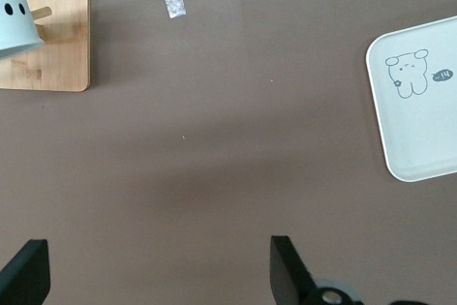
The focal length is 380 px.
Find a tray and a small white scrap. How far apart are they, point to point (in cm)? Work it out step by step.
Tray: at (429, 70), depth ≈ 52.6 cm
Small white scrap: at (175, 5), depth ≈ 53.7 cm
Difference in the image plane ≈ 37.1 cm
Depth difference = 53.7 − 52.6 = 1.1 cm
Distance = √(difference in the image plane² + depth difference²) = √(37.1² + 1.1²) = 37.1 cm
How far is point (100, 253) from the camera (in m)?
0.59
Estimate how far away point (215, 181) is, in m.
0.56
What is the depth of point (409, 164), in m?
0.54
